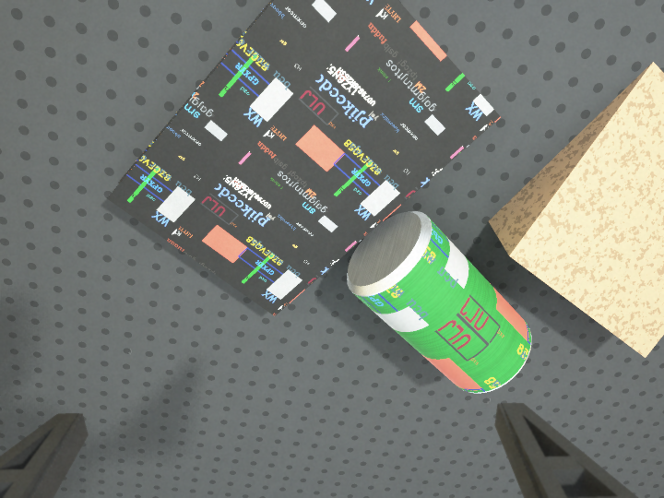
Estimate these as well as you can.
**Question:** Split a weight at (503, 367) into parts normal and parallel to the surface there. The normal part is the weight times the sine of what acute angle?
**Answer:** 74°

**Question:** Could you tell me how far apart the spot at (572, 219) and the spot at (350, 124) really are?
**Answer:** 14.9 cm

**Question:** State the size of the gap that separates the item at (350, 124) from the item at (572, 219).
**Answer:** 5.8 cm

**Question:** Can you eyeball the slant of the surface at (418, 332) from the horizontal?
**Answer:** 26°

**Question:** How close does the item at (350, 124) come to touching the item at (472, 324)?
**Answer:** 0.7 cm

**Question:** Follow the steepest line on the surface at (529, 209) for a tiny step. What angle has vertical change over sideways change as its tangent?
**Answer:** 90°

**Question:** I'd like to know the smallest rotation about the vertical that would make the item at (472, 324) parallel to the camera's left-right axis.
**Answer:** 48°

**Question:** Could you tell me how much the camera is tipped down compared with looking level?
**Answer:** 58°

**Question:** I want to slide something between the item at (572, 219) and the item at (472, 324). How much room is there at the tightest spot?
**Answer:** 2.2 cm

